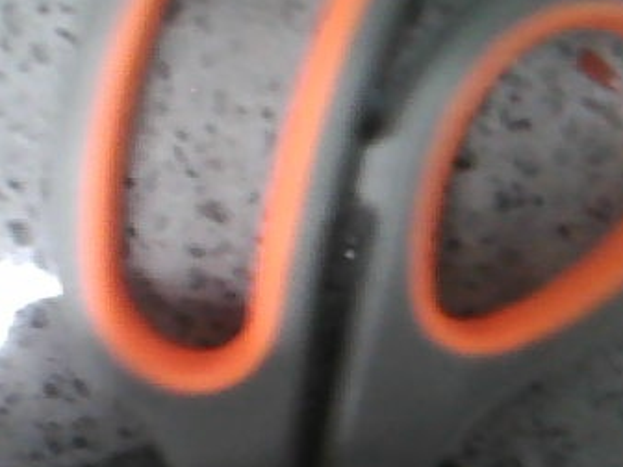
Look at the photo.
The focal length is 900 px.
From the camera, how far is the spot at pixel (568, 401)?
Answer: 4.1 inches
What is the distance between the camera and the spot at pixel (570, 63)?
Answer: 3.8 inches
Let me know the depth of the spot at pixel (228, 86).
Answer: 3.6 inches
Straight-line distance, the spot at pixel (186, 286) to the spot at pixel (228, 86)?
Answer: 0.8 inches
